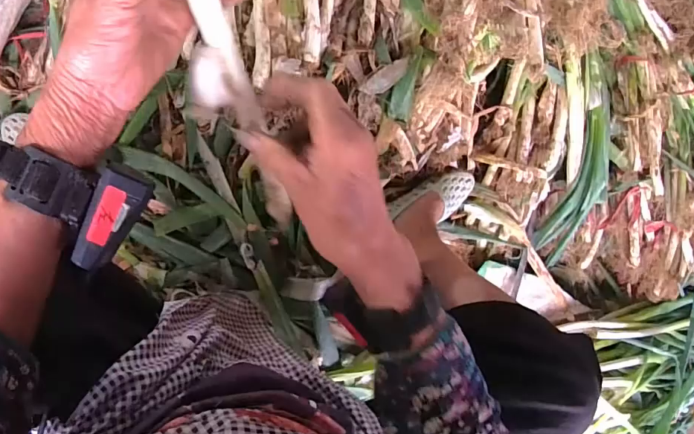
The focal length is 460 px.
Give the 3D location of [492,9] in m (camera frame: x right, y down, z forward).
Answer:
(0.234, -0.295, 0.599)

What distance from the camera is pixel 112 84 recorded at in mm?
238

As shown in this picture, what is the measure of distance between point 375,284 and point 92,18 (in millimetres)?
239

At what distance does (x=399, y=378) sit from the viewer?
323 mm

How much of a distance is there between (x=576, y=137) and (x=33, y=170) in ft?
3.067

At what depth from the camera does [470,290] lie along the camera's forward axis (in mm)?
633

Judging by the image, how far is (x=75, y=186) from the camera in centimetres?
24.2

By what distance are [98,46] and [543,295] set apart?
97.4 centimetres

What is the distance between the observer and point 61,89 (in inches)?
8.66

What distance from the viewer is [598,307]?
1.035m

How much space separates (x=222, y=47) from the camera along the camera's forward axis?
29.4cm

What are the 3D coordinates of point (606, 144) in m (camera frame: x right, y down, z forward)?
(0.580, -0.161, 0.870)

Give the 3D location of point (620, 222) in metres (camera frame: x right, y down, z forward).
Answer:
(0.667, -0.004, 0.945)

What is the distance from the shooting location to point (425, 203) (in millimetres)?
790

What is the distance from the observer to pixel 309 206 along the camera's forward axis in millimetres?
300
